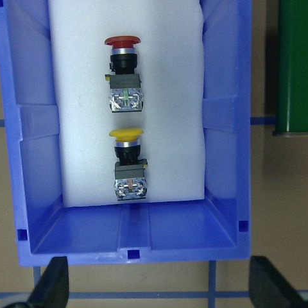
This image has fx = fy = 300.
To get my fingers lined up with the yellow-capped push-button at (130, 167), which way and how far do I move sideways?
A: left 0.023m B: right 0.023m
A
Where's the blue plastic bin at (227, 115) relative to you, gripper frame, all three ways?
A: right 0.064m, then down 0.080m, then forward 0.110m B: left 0.064m, then up 0.080m, then forward 0.110m C: left 0.064m, then down 0.080m, then forward 0.110m D: right 0.064m, then up 0.080m, then forward 0.110m
D
How far ahead of the fingertips, along the approach axis, is the red-capped push-button at (123, 80)?
A: 0.079m B: 0.113m C: 0.164m
C
